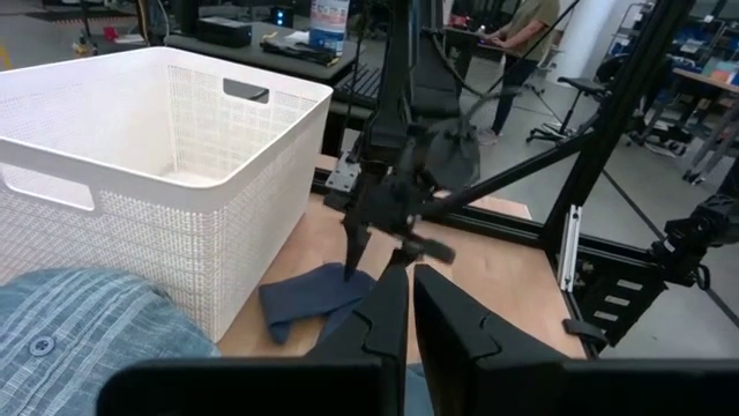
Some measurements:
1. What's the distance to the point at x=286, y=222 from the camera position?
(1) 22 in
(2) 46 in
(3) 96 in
(1)
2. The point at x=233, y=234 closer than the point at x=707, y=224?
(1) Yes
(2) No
(1)
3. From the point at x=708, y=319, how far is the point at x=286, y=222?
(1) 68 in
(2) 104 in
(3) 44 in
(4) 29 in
(2)
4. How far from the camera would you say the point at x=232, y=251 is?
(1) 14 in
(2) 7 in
(1)
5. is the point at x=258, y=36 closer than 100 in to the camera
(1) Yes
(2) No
(1)
